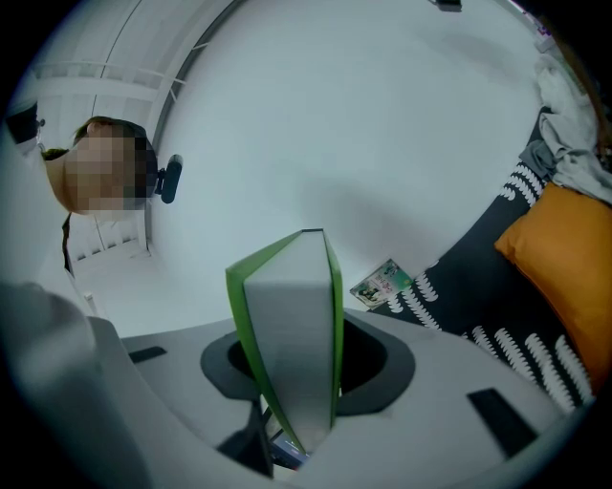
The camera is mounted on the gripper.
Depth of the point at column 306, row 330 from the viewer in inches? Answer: 2.6 inches
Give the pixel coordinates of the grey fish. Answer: can't see any grey fish
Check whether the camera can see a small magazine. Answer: yes
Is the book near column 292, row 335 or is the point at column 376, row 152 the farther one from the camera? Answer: the point at column 376, row 152
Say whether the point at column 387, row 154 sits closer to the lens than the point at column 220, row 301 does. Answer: yes
